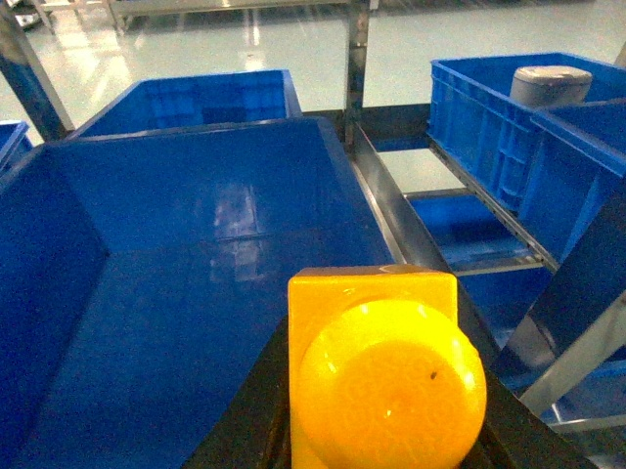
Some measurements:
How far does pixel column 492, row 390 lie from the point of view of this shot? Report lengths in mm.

73 mm or so.

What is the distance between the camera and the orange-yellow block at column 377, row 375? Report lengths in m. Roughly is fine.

Close to 0.06 m.

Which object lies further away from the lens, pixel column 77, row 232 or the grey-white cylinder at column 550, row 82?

The grey-white cylinder at column 550, row 82 is farther.

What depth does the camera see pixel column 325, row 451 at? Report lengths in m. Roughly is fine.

Around 0.06 m.

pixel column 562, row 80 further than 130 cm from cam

No

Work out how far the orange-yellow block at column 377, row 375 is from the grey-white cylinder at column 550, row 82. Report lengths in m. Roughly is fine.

Looks like 0.89 m.

